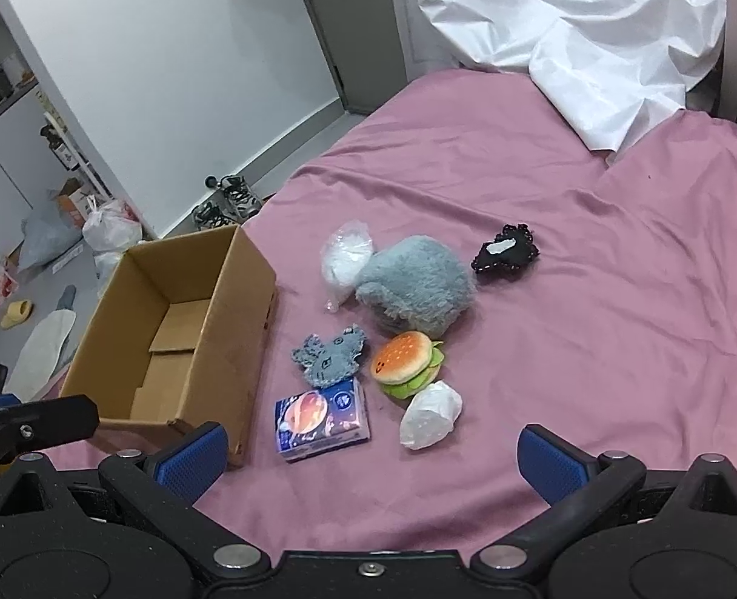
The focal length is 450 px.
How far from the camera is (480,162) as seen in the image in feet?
1.62

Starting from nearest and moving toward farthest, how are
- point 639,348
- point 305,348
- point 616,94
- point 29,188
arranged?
point 639,348, point 305,348, point 616,94, point 29,188

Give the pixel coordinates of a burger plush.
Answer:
[406,365]

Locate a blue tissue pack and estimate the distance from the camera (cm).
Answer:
[322, 418], 32.6 cm

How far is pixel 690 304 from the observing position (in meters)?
0.29

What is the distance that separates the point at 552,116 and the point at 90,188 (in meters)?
1.65

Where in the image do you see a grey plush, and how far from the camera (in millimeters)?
(416, 285), 321 millimeters

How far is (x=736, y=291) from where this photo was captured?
0.28 meters

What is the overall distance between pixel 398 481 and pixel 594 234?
0.27m

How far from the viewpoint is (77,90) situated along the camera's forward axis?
3.246 ft

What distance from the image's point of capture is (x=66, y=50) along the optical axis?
0.91 meters

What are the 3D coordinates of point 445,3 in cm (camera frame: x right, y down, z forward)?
(12.6, -48.9, 62.6)

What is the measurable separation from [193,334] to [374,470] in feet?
0.82

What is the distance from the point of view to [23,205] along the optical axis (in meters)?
1.84

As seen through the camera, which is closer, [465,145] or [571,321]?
[571,321]

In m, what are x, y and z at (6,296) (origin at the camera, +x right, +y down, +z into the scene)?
(-1.764, -0.035, 1.687)

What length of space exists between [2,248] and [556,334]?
8.535ft

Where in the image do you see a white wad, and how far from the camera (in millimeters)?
[431, 415], 278 millimeters

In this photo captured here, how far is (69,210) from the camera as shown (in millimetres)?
1576

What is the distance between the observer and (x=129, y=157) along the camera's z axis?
47.20 inches

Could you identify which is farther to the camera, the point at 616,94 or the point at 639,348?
the point at 616,94
